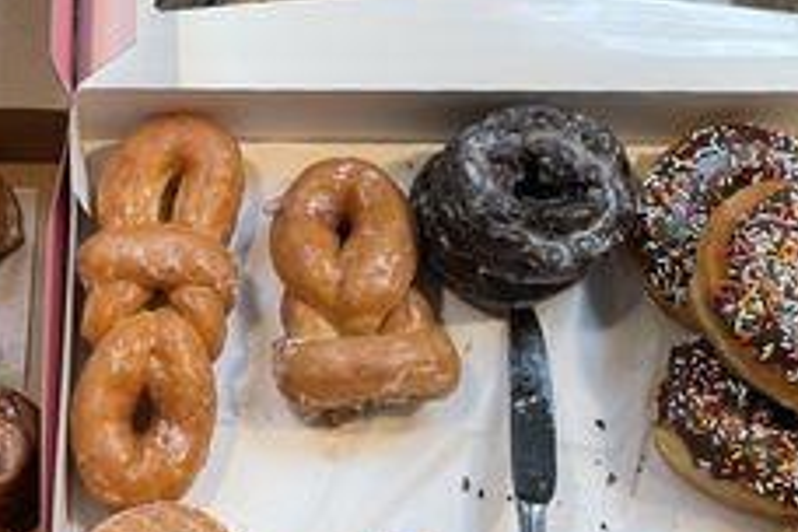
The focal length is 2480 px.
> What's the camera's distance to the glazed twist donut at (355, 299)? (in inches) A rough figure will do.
Approx. 42 in.
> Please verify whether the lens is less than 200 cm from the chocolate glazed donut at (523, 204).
Yep.
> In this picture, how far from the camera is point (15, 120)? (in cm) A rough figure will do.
Approx. 110 cm.
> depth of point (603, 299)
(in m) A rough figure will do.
Approx. 1.11 m.
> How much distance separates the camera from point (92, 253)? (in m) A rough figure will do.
Approx. 1.05 m.
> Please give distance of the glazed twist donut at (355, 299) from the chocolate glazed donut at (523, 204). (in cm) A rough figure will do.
Approx. 8 cm.
